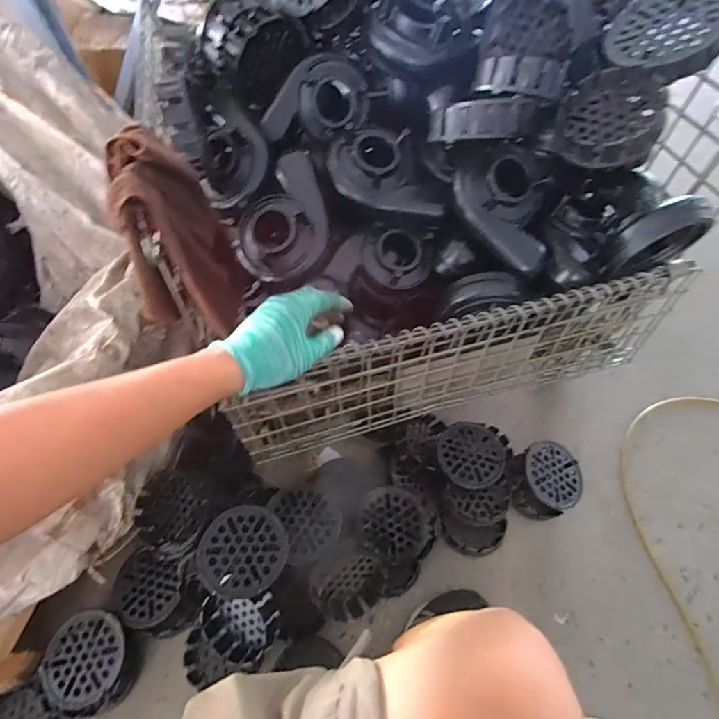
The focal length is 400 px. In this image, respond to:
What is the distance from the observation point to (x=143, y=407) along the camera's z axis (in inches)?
12.81

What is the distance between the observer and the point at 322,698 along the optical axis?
0.34 meters

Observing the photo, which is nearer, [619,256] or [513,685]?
[513,685]

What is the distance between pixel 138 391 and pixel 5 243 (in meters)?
0.94

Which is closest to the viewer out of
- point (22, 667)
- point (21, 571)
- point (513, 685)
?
point (513, 685)

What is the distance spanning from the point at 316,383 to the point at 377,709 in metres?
0.38

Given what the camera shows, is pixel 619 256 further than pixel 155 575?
No

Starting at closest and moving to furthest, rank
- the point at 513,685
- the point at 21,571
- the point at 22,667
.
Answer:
1. the point at 513,685
2. the point at 21,571
3. the point at 22,667

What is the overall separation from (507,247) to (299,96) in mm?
427

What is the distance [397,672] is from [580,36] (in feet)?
2.73

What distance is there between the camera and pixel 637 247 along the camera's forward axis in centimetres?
55.5

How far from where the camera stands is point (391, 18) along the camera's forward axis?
61.7 cm

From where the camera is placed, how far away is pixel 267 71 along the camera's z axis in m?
0.65

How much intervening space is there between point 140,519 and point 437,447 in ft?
1.86

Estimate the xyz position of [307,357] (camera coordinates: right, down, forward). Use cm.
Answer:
(-5.3, -0.2, 40.9)

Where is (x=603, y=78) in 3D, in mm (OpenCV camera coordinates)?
(338, -389, 557)

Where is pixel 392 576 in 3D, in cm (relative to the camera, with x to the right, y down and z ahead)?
(6.3, 41.2, 76.4)

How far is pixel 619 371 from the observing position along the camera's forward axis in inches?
40.05

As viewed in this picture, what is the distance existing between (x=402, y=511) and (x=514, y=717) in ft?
1.48

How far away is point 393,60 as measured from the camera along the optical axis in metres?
0.64

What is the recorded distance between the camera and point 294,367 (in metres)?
0.40

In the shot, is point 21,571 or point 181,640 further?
point 181,640

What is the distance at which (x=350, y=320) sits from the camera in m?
0.67
